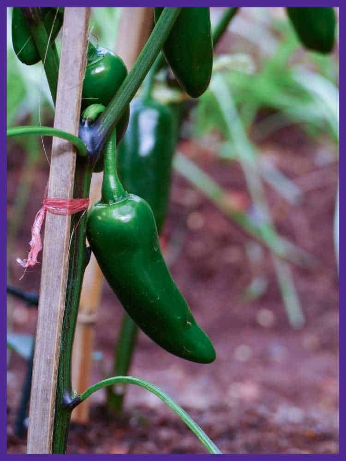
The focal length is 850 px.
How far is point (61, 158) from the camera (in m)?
0.34
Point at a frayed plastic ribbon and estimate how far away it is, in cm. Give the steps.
Location: (39, 219)
Edges: (18, 263), (68, 199)
Size in the image = √((68 - 18)² + (263 - 199)²) = 81 px
Physical size ≈ 3.3 cm
Distance = focal length × physical size / size in the image = 850 × 3.3 / 81 = 34.6 cm
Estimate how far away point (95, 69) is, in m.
0.35
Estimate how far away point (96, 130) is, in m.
0.35
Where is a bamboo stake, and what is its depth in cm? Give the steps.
Location: (56, 233)
Edges: (36, 452), (75, 10)
Size in the image = √((75 - 36)² + (452 - 10)²) = 444 px
Physical size ≈ 17.9 cm
Distance = focal length × physical size / size in the image = 850 × 17.9 / 444 = 34.3 cm
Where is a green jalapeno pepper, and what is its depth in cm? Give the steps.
Location: (142, 268)
Edges: (107, 144), (186, 358)
Size in the image = √((186 - 107)² + (358 - 144)²) = 228 px
Physical size ≈ 9.4 cm
Distance = focal length × physical size / size in the image = 850 × 9.4 / 228 = 35.0 cm
